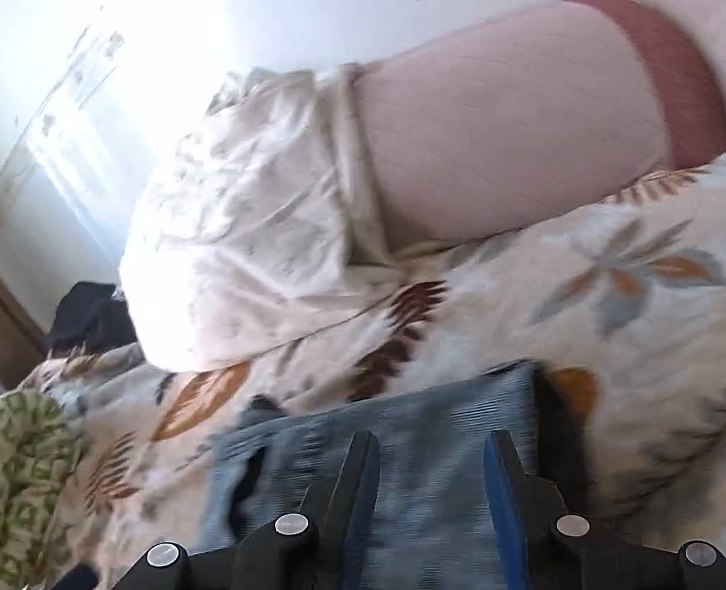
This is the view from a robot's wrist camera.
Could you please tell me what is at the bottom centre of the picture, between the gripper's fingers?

It is a piece of blue denim-like fabric.

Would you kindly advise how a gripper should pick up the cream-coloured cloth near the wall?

Pinch a fold and lift gently.

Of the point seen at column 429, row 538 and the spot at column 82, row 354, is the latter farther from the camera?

yes

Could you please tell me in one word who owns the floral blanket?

Unknown

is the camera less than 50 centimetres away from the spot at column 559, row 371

yes

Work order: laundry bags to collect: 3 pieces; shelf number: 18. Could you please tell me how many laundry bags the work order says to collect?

The work order says to collect 3 laundry bags.

